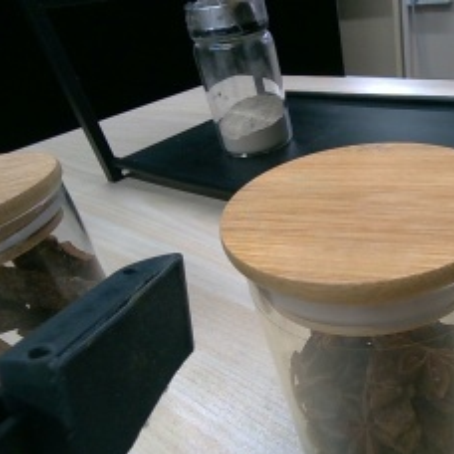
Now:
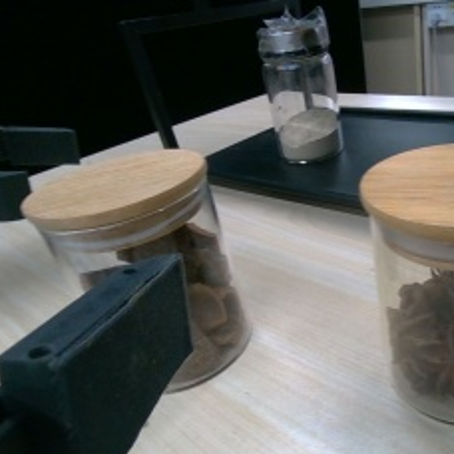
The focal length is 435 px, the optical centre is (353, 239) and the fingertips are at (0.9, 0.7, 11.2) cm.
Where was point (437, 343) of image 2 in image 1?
[336, 417]
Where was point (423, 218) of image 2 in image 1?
[280, 266]
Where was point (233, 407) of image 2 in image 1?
out of view
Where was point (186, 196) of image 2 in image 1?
[23, 214]
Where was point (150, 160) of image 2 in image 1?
out of view
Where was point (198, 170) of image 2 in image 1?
[38, 182]
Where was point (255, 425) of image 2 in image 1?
out of view
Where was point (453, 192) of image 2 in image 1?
[340, 221]
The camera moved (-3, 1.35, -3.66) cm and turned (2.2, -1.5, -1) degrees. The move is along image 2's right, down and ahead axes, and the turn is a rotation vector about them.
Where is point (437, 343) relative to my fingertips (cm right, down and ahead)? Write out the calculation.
Match in image 1: (336, 417)
Lens distortion: small
Without the rotation = (336, 417) rotated by (-2.2, 1.5, 1) degrees = (344, 436)
Shift in x = 344 − 437 = -93 px
Pixels from centre = 344 − 353 = -9 px
Depth = (focal length × move right − pixels from centre × move ahead) ÷ shift = (435 × (-3) − (-9) × (-3.66)) ÷ (-93) = (-1305 − 32.94) ÷ (-93) = -1337.94 ÷ (-93) = 14.4 cm
Right of the camera = (x − centre x) × depth ÷ focal length = (437 − 353) × 14.4 ÷ 435 = 2.8 cm
Down from the camera = (y − centre y) × depth ÷ focal length = (343 − 239) × 14.4 ÷ 435 = 3.4 cm
From the fingertips = (right, down, depth) − fingertips = (2.8, 3.4, 14.4) − (0.9, 0.7, 11.2) = (1.9, 2.7, 3.2) cm
Would closing now pinch that exact spot? no
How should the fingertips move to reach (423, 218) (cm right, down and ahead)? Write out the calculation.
Match in image 1: (280, 266)
Lens distortion: small
Without the rotation = (280, 266) rotated by (-2.2, 1.5, 1) degrees = (291, 281)
Shift in x = 291 − 423 = -132 px
Pixels from centre = 291 − 353 = -62 px
Depth = (focal length × move right − pixels from centre × move ahead) ÷ shift = (435 × (-3) − (-62) × (-3.66)) ÷ (-132) = (-1305 − 226.92) ÷ (-132) = -1531.92 ÷ (-132) = 11.6 cm
Right of the camera = (x − centre x) × depth ÷ focal length = (423 − 353) × 11.6 ÷ 435 = 1.9 cm
Down from the camera = (y − centre y) × depth ÷ focal length = (218 − 239) × 11.6 ÷ 435 = -0.6 cm
From the fingertips = (right, down, depth) − fingertips = (1.9, -0.6, 11.6) − (0.9, 0.7, 11.2) = (1.0, -1.3, 0.4) cm
Would closing now pinch that exact spot? maybe
